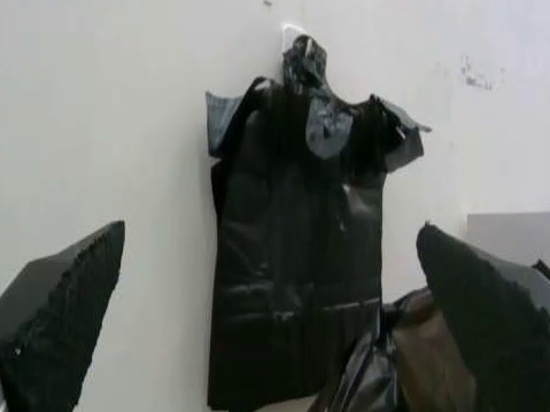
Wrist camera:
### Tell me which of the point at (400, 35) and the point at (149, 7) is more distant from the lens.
the point at (400, 35)

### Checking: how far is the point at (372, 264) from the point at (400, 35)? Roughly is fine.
38 centimetres

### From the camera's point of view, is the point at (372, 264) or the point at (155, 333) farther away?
the point at (372, 264)

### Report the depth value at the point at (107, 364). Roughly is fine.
43 centimetres

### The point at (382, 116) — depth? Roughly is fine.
57 centimetres

